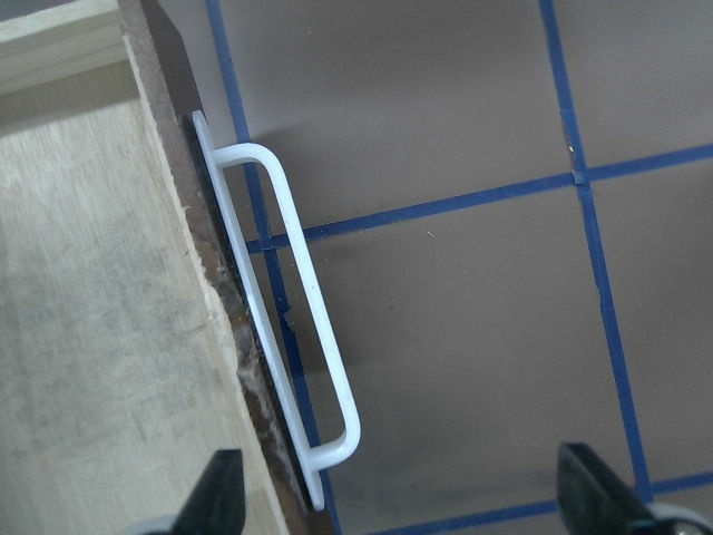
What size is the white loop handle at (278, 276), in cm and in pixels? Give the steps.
Physical size ≈ 16.6 cm
Edge pixels: (238, 144), (335, 464)
Size in pixels = √((335 - 238)² + (464 - 144)²) = 334 px
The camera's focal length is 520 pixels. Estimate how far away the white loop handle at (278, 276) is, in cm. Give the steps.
Depth = focal length · physical size / size in pixels = 520 · 16.6 / 334 = 25.8 cm
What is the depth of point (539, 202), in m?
0.38
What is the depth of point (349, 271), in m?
0.39
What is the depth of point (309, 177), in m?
0.39
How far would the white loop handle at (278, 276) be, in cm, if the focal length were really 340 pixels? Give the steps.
Depth = focal length · physical size / size in pixels = 340 · 16.6 / 334 = 16.9 cm
